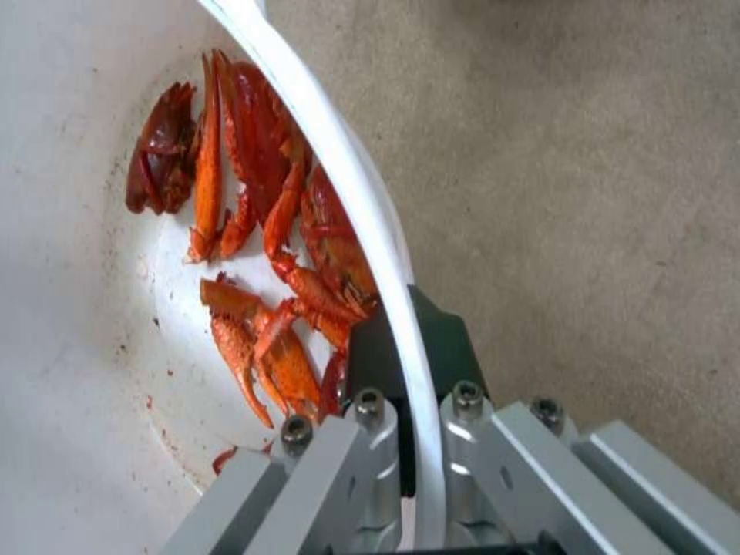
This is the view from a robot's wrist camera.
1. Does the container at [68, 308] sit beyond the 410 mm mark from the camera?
no
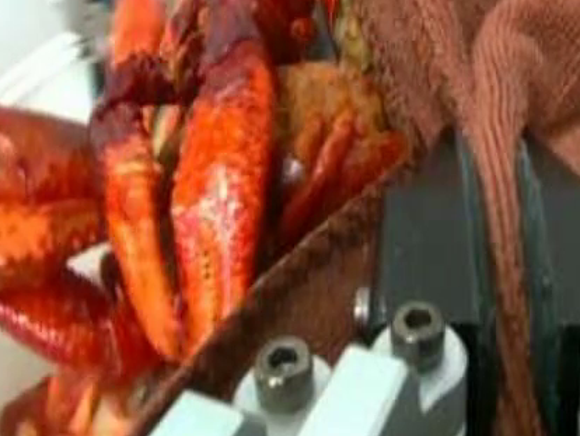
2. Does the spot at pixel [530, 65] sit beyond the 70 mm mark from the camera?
yes
